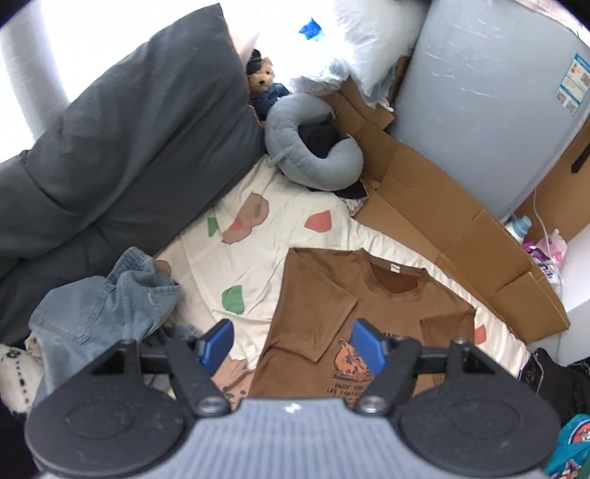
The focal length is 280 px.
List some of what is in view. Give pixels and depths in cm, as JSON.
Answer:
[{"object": "patterned white bedsheet", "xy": [258, 236], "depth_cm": 67.2}, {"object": "dark grey duvet", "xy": [122, 140], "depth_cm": 40.2}, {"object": "grey neck pillow", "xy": [310, 147], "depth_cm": 65.6}, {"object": "brown T-shirt", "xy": [321, 295], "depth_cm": 62.2}, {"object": "teddy bear", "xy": [262, 79], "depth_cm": 58.7}]

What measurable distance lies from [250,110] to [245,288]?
1.465 ft

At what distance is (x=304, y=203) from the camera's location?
2.230 feet

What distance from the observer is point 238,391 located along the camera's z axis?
0.503m

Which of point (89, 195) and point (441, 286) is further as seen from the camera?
point (441, 286)

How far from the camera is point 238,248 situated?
2.145 feet

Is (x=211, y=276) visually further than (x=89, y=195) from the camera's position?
Yes

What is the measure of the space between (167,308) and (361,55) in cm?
71.7

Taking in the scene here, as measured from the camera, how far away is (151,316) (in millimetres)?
439

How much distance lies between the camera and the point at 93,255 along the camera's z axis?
0.469 m

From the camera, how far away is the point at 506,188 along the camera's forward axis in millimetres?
523

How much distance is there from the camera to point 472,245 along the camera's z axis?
0.656 meters

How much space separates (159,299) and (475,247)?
0.814 metres

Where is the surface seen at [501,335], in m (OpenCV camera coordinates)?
(0.634, 0.230, 0.609)

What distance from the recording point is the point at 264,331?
57.6 centimetres

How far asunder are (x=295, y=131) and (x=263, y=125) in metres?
0.101

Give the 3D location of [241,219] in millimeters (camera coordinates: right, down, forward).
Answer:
(-128, -104, 681)

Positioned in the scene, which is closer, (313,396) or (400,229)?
(313,396)
